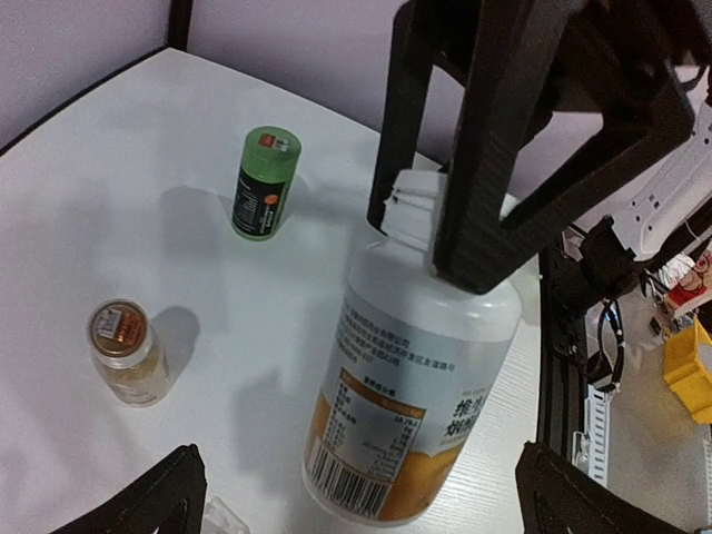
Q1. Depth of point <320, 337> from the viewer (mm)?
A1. 337 mm

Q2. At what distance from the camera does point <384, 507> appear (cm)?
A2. 9.4 cm

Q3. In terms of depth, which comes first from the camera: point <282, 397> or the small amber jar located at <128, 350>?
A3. The small amber jar located at <128, 350>

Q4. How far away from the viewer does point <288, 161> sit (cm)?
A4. 29.9 cm

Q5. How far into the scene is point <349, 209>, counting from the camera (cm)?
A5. 44.1 cm

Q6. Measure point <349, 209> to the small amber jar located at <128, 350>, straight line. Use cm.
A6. 30.6 cm

